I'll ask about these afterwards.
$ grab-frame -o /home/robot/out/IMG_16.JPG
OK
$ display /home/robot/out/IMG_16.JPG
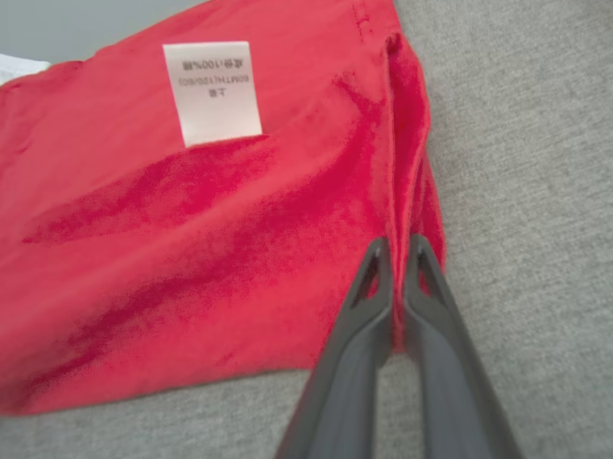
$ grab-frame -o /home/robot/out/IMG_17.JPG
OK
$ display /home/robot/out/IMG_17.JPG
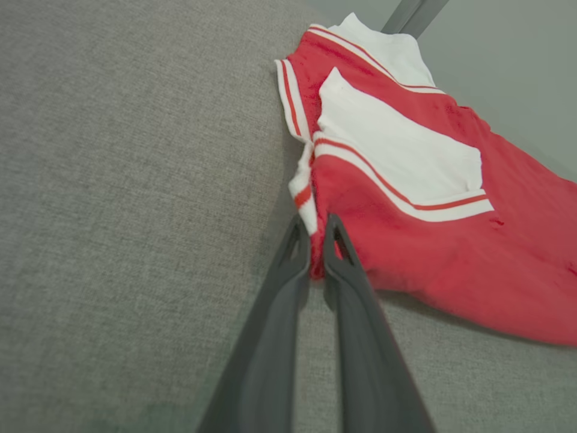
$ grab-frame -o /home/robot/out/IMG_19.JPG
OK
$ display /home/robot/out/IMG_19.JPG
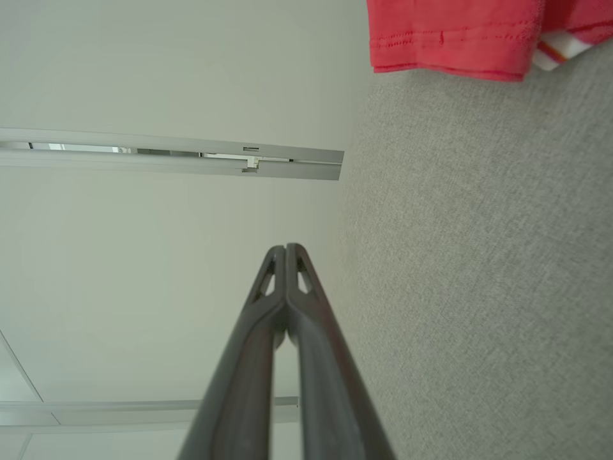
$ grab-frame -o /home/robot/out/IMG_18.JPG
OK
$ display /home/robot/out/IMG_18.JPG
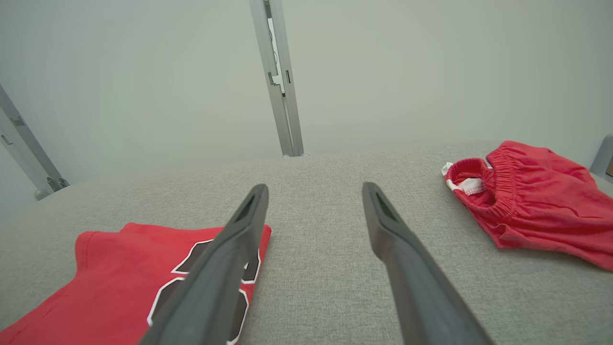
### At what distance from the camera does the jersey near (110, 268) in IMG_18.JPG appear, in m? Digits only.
0.228

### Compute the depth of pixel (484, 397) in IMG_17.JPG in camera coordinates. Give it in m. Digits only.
0.152

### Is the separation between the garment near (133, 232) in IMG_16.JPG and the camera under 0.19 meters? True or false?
true

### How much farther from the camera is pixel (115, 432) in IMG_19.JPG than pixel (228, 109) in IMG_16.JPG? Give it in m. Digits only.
1.023

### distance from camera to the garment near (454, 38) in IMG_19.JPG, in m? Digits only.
0.159

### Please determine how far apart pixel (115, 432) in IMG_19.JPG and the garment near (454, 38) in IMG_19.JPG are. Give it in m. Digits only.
1.584

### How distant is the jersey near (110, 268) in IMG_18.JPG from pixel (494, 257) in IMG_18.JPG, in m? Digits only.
0.373

